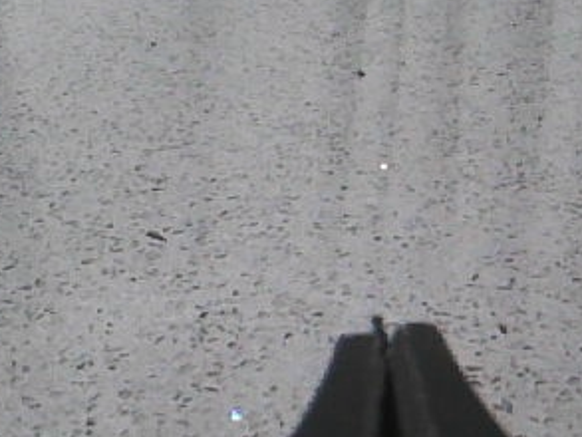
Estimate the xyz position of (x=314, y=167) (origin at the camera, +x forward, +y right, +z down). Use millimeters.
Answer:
(308, 7, -16)

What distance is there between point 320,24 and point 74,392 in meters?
0.226

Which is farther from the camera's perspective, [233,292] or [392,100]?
[392,100]

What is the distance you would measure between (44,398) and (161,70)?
175 millimetres

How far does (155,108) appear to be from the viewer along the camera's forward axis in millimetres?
348

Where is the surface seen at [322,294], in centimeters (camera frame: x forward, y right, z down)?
(25.3, 0.8, 2.0)

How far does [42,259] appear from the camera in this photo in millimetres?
274

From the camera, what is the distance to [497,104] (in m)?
0.340

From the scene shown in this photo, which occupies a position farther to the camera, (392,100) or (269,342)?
(392,100)

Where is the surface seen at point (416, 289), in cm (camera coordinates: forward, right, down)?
(25.3, 3.2, 1.8)

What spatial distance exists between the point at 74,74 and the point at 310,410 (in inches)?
11.85

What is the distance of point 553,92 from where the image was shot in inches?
13.63

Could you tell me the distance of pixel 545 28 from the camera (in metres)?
0.398

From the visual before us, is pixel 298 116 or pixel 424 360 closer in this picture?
pixel 424 360

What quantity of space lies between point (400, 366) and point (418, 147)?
0.218 m

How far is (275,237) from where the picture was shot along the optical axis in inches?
10.87

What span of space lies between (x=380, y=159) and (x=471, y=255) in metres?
0.058

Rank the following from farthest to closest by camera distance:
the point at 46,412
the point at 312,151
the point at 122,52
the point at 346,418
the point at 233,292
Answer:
the point at 122,52
the point at 312,151
the point at 233,292
the point at 46,412
the point at 346,418

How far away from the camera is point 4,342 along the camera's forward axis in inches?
9.63

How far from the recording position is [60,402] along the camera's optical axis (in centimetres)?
22.7

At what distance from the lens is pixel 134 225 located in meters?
0.285

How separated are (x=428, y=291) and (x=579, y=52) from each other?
16.9cm

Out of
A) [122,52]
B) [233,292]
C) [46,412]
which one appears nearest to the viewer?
[46,412]
